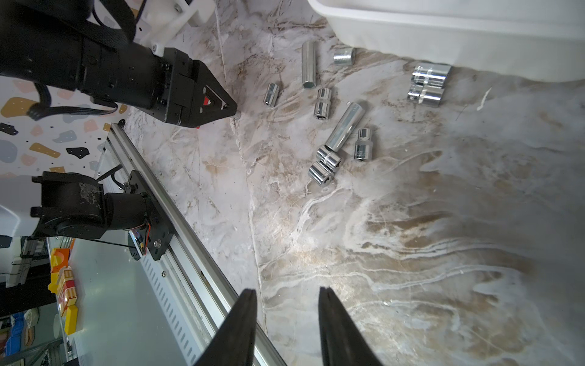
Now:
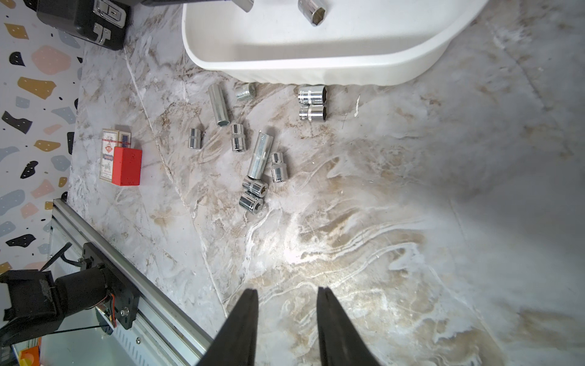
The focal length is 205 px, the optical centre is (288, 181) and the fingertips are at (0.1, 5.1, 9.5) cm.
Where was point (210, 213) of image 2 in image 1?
[268, 174]
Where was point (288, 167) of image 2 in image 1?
[374, 147]
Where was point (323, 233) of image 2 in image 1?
[397, 229]
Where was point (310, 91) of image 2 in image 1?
[431, 69]
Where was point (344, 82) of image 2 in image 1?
[480, 66]
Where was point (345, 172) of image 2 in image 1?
[445, 170]
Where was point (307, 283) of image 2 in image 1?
[362, 274]
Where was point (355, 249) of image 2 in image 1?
[433, 256]
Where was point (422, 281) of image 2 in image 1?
[515, 316]
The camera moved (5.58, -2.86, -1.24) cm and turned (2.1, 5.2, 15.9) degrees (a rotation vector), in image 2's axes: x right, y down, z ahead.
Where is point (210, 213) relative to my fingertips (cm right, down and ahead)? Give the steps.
In image 1: (268, 174)
Lens distortion: small
Corrected for the turn = (268, 174) rotated by (-2.1, -5.2, -15.9) degrees = (249, 190)
Disparity in x = 249 - 210 = 39 px
Pixels from centre = 249 - 288 = -39 px
Depth = (focal length * move right - pixels from centre * move ahead) / disparity = (205 * 5.58 - (-39) * (-1.24)) / 39 = (1143.9 - 48.36) / 39 = 1095.54 / 39 = 28.1 cm
Right of the camera: about -10.7 cm
Down from the camera: about 4.0 cm
Offset = (right, down, depth) - fingertips = (-10.7, 4.0, 28.1) - (0.1, 5.1, 9.5) = (-10.8, -1.1, 18.6) cm
If I closed now, would that point be between the fingertips? no
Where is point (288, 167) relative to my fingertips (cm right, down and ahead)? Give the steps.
In image 1: (374, 147)
Lens distortion: small
Corrected for the turn = (374, 147) rotated by (-2.1, -5.2, -15.9) degrees = (342, 137)
Disparity in x = 342 - 288 = 54 px
Pixels from centre = 342 - 288 = 54 px
Depth = (focal length * move right - pixels from centre * move ahead) / disparity = (205 * 5.58 - 54 * (-1.24)) / 54 = (1143.9 - (-66.96)) / 54 = 1210.86 / 54 = 22.4 cm
Right of the camera = (x - centre x) * depth / focal length = (288 - 288) * 22.4 / 205 = 0.0 cm
Down from the camera = (y - centre y) * depth / focal length = (167 - 181) * 22.4 / 205 = -1.5 cm
Offset = (right, down, depth) - fingertips = (0.0, -1.5, 22.4) - (0.1, 5.1, 9.5) = (-0.1, -6.6, 12.9) cm
If I closed now, would that point be between the fingertips? no
